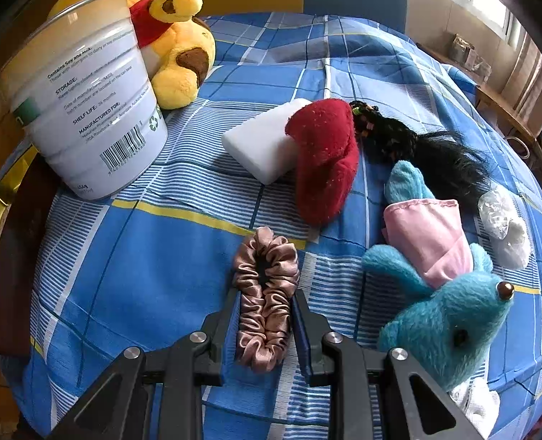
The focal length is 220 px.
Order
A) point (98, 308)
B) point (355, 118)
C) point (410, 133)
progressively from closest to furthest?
1. point (98, 308)
2. point (410, 133)
3. point (355, 118)

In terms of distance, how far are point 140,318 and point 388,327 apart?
0.463 feet

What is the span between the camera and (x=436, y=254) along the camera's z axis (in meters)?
0.092

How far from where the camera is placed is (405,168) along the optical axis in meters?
0.137

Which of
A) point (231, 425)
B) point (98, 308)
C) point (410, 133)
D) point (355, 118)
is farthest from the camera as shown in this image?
point (355, 118)

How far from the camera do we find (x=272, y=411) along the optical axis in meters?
0.083

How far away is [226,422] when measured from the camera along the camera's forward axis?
7.8 cm

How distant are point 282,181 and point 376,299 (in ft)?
0.343

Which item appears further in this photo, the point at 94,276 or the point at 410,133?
the point at 410,133

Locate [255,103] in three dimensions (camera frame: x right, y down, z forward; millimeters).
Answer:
(-17, -129, 218)

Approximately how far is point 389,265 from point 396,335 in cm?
3.8

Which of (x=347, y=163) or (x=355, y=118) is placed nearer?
(x=347, y=163)

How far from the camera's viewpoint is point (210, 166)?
169 mm

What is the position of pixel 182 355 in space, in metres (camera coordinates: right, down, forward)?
(-0.031, 0.047, 0.062)

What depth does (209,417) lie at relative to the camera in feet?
0.259

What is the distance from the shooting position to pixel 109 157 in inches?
5.31

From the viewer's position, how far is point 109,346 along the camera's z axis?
0.311 ft

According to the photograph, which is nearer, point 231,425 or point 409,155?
point 231,425

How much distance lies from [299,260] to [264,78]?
0.249 m

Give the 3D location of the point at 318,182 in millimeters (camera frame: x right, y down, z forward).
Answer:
(29, -24, 133)

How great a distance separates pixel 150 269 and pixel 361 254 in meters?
0.137

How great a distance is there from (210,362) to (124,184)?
16.7cm

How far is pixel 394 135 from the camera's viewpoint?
160 mm
